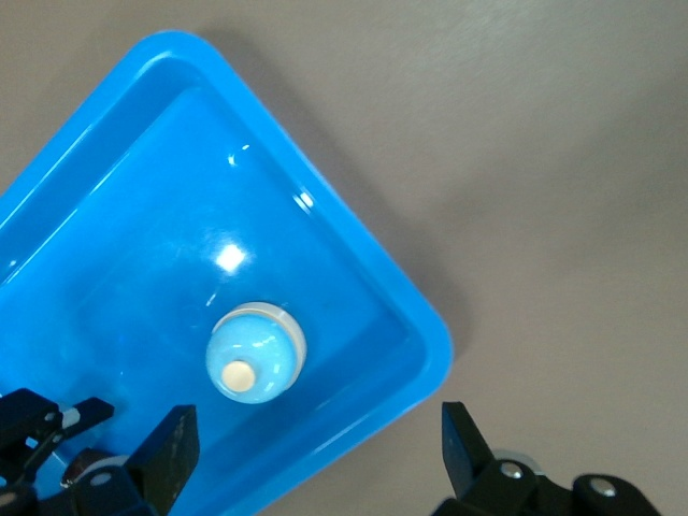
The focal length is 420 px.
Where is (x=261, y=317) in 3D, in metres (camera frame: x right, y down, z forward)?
(-0.054, 0.037, 0.266)

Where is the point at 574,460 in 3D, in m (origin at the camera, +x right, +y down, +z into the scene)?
(0.157, 0.138, 0.283)

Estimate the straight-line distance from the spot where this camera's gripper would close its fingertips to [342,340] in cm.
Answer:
11.8

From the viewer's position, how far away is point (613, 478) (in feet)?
0.318

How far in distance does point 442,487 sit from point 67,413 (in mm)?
266

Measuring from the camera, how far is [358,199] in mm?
264

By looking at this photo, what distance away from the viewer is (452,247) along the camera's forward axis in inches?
10.38

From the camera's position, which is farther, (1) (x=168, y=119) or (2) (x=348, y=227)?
(1) (x=168, y=119)

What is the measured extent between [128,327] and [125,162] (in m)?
0.116

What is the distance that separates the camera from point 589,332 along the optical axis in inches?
10.38

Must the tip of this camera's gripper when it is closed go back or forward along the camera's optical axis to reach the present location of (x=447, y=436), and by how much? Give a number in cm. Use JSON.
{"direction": "back", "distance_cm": 2.5}

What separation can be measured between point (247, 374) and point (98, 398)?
0.458ft

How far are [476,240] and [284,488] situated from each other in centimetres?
20.7

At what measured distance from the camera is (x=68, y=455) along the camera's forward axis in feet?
1.060

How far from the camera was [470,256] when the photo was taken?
26.3 cm

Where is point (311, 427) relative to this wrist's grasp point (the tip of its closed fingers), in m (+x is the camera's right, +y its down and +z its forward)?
(-0.014, 0.058, 0.128)

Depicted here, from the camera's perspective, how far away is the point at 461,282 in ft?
0.876

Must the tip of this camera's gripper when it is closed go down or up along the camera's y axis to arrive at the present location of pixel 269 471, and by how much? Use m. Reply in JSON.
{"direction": "down", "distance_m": 0.088}

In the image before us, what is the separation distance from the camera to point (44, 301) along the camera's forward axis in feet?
0.988

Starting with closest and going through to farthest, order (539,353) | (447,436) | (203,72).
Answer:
(447,436) < (203,72) < (539,353)

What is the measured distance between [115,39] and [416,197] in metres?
0.216

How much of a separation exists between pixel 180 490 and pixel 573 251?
0.243 m

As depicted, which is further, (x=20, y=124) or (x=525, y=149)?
(x=20, y=124)

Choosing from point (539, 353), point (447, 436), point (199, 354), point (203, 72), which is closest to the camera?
point (447, 436)

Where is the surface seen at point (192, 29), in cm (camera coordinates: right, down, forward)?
(-9.5, -14.3, 25.5)

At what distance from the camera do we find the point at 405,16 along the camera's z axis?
24.0 centimetres
